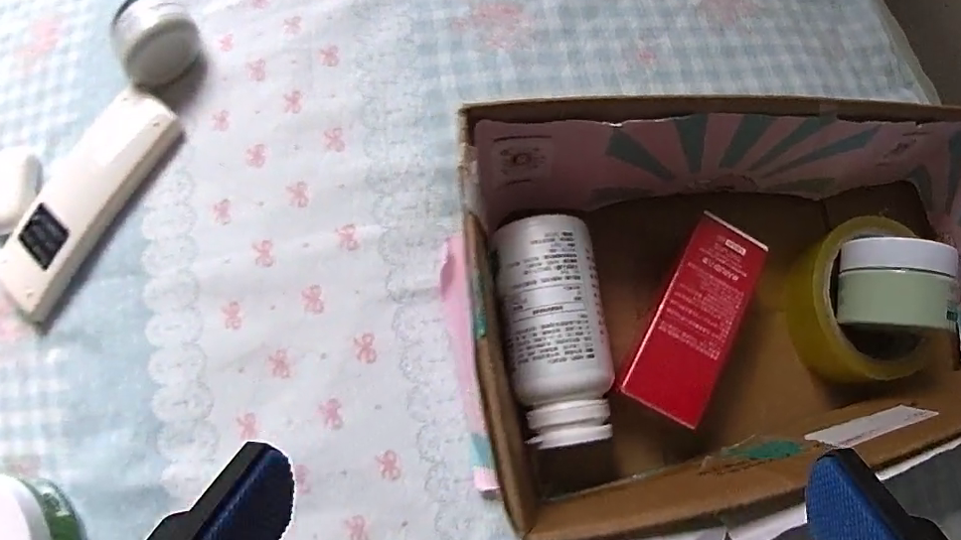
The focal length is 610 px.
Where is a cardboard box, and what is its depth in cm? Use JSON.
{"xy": [761, 494], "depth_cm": 21.4}
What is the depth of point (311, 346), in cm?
30.0
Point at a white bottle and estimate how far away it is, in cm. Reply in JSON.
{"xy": [553, 321], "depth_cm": 26.8}
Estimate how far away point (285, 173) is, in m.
0.323
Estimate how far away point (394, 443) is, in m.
0.294
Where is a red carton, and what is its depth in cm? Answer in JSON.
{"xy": [692, 321], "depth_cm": 28.4}
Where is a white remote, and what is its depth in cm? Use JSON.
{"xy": [84, 206], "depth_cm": 28.5}
